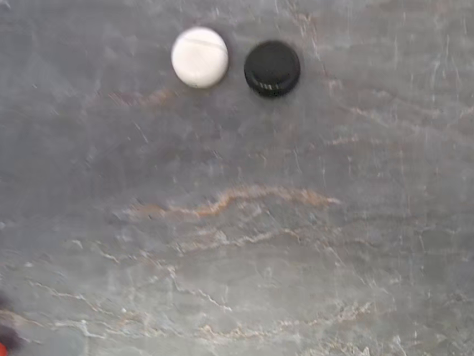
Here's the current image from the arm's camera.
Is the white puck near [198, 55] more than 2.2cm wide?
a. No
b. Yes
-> b
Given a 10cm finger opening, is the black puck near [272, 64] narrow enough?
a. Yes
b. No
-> a
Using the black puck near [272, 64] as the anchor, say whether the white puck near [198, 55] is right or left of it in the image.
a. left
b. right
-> a
